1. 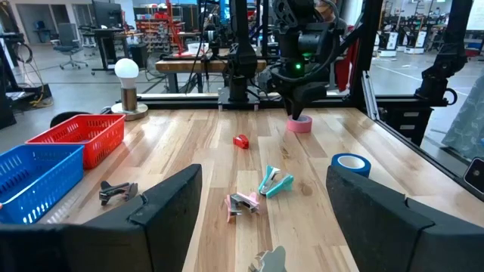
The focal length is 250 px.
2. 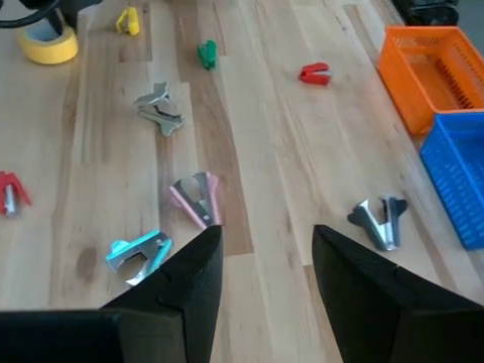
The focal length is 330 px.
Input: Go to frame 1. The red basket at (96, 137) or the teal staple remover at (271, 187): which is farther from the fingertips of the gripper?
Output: red basket
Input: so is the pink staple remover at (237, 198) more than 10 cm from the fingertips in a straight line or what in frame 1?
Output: yes
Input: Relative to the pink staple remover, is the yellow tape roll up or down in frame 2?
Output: up
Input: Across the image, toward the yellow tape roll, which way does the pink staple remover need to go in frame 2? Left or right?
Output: left
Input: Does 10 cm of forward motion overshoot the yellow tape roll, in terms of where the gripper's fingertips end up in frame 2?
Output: no
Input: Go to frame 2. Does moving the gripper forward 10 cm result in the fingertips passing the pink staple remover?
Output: no
